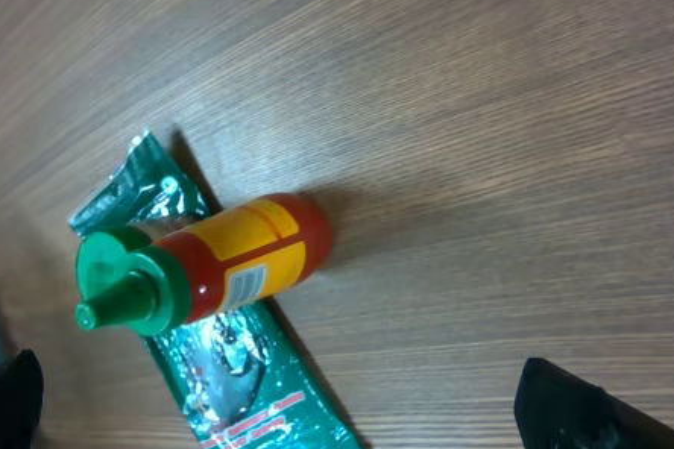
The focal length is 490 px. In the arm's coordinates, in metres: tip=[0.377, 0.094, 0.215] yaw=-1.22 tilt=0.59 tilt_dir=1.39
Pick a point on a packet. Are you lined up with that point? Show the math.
Packet: pixel (269, 428)
Spot straight below the gripper: (472, 214)
Offset right in the picture ≈ -0.132 m
Offset up in the picture ≈ -0.174 m
Picture right, in the arm's axes = (cos(yaw), sin(yaw)) = (cos(-1.22), sin(-1.22)) = (0.344, -0.939)
Picture up, in the arm's axes = (-sin(yaw), cos(yaw)) = (0.939, 0.344)
Move = offset right · picture right + offset up · picture up = -0.132 · (0.344, -0.939) + (-0.174) · (0.939, 0.344) = (-0.209, 0.064) m
Target = tip + move = (0.377, 0.094) + (-0.209, 0.064) = (0.168, 0.158) m
Length of the move = √((-0.209)² + 0.064²) = 0.219 m
Lined up (within 0.02 m)? 0.219 ≥ 0.02, so no
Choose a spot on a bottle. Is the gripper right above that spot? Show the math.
Bottle: pixel (157, 282)
Spot straight below the gripper: (472, 214)
Offset right in the picture ≈ -0.106 m
Offset up in the picture ≈ -0.019 m
Picture right, in the arm's axes = (cos(yaw), sin(yaw)) = (cos(-1.22), sin(-1.22)) = (0.344, -0.939)
Picture up, in the arm's axes = (-sin(yaw), cos(yaw)) = (0.939, 0.344)
Move = offset right · picture right + offset up · picture up = -0.106 · (0.344, -0.939) + (-0.019) · (0.939, 0.344) = (-0.054, 0.093) m
Target = tip + move = (0.377, 0.094) + (-0.054, 0.093) = (0.323, 0.187) m
Length of the move = √((-0.054)² + 0.093²) = 0.108 m
Lined up (within 0.02 m)? 0.108 ≥ 0.02, so no
